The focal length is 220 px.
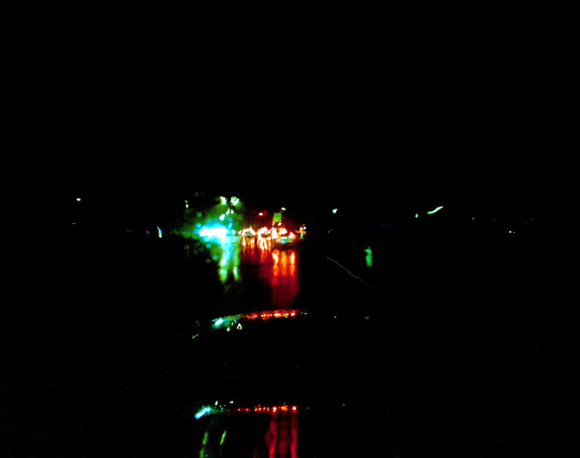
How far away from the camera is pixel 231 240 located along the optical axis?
6121 centimetres

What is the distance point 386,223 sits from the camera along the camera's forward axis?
42.8 feet

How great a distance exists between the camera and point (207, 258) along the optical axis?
11341mm

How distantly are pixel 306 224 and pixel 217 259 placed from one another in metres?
59.7

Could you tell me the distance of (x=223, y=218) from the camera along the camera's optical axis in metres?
60.2

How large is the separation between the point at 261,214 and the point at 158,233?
28.8 m

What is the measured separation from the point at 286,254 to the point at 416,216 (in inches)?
374

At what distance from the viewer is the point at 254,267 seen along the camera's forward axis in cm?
847

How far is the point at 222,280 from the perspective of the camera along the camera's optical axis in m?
6.46

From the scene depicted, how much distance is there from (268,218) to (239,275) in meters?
61.1

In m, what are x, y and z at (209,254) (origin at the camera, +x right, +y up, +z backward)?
(-4.96, -1.57, -12.70)

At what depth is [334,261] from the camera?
981cm

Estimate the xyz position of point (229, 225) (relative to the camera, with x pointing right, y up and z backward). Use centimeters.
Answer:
(-1804, 70, -6105)

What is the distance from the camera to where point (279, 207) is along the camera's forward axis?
2670 inches

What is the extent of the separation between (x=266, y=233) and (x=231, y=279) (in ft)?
116

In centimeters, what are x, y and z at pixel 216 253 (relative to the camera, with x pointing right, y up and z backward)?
(-481, -159, -1338)

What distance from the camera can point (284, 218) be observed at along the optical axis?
6814 centimetres
